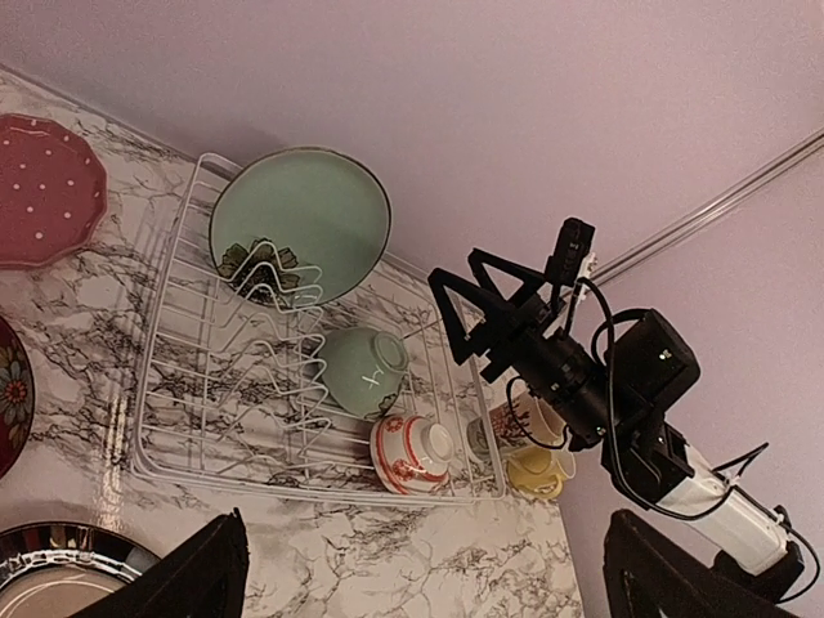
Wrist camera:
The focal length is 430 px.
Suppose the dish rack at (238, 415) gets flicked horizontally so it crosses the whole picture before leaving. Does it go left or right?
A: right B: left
A

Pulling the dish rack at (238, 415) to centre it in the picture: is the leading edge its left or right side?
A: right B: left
A

